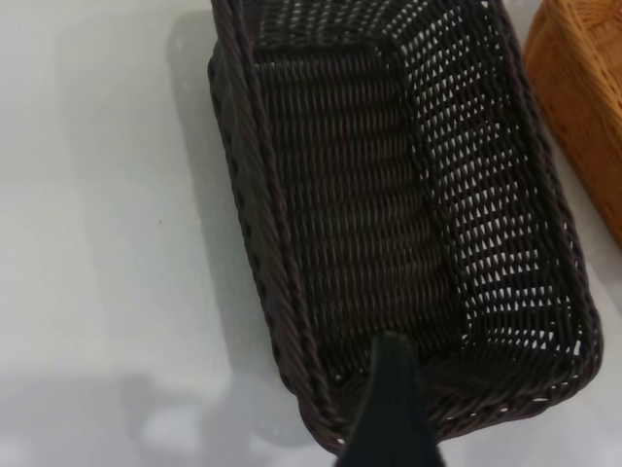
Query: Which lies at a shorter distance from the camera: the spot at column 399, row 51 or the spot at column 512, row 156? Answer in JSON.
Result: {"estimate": "spot at column 512, row 156"}
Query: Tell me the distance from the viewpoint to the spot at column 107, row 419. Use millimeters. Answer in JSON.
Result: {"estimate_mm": 347}
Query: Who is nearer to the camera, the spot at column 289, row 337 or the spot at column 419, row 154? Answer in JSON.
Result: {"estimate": "spot at column 289, row 337"}
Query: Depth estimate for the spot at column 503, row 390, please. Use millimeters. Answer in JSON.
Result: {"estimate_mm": 323}
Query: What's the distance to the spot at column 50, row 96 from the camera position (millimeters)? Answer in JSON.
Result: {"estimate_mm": 378}
